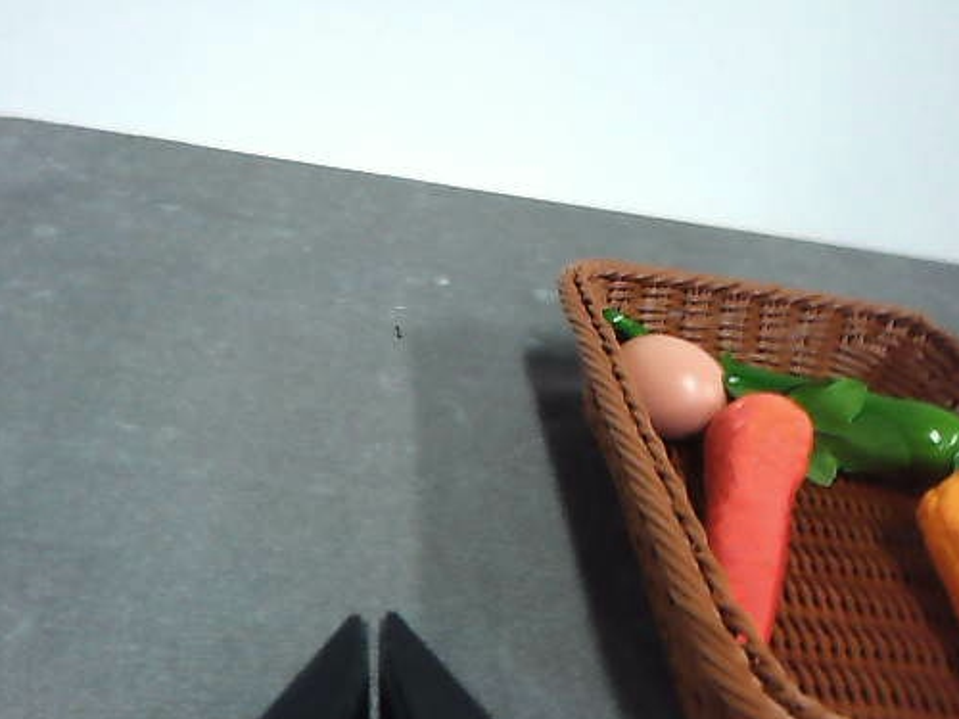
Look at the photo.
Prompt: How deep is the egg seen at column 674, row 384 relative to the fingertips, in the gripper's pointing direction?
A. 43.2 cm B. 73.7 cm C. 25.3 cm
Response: C

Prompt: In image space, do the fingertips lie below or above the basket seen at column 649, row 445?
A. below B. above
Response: A

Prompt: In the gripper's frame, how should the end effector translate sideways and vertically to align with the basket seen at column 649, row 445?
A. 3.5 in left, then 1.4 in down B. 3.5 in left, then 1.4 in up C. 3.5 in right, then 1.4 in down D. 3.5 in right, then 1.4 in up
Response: C

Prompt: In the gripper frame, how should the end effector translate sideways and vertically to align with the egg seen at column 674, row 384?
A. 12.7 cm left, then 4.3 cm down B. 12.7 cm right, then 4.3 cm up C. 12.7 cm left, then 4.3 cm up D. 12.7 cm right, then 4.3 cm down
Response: D

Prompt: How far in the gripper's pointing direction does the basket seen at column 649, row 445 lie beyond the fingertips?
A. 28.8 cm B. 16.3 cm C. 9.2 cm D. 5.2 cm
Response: B

